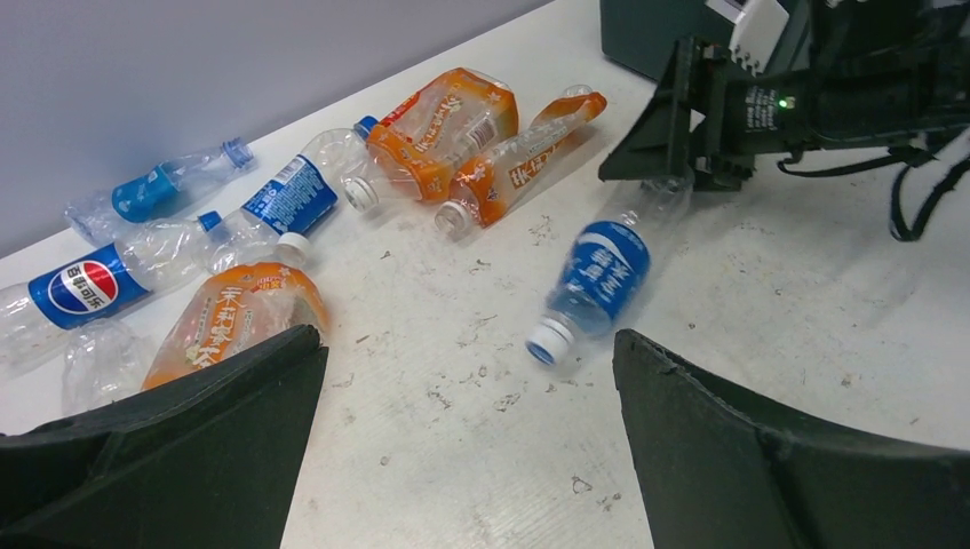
Input: How far ahead of the fingertips, along the approach axis, is the orange bottle at (493, 180)?
Output: 0.282 m.
Input: Which way is the orange bottle at (493, 180) from the gripper, left or right?
Output: Right.
